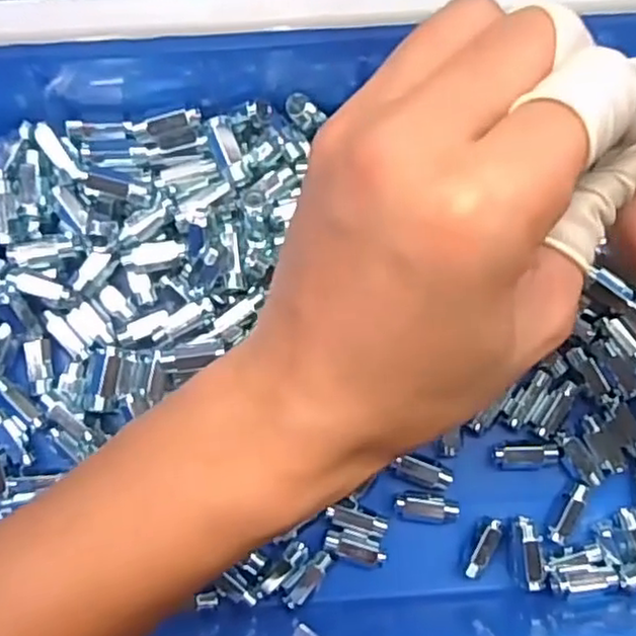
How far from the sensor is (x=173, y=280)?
1.009 feet

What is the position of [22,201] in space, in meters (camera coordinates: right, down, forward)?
(-0.125, -0.048, 0.301)

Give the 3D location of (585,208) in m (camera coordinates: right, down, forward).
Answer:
(0.067, -0.027, 0.171)

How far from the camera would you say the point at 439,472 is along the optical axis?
0.29m

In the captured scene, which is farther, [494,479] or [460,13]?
[494,479]

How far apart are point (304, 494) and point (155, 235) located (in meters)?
0.17

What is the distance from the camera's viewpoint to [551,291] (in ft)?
0.55

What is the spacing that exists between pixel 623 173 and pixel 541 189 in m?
0.05

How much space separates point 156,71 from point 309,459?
19.3 cm

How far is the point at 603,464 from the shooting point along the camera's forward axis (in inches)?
11.56

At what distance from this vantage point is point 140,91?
29.5 cm

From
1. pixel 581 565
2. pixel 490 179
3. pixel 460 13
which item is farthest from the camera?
pixel 581 565

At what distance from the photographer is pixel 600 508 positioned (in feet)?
0.98

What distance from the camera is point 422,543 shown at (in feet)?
0.96

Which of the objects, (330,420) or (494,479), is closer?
(330,420)

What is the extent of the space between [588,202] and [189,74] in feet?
0.60

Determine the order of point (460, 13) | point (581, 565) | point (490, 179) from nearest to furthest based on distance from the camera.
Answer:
point (490, 179)
point (460, 13)
point (581, 565)

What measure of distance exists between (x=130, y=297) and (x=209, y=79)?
3.81 inches

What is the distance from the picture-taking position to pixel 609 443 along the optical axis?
0.29m

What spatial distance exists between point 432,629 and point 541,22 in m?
0.25

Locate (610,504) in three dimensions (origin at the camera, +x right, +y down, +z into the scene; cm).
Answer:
(13.2, 8.5, 29.8)

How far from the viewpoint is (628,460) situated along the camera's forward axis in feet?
0.96

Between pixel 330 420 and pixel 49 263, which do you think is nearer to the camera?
pixel 330 420
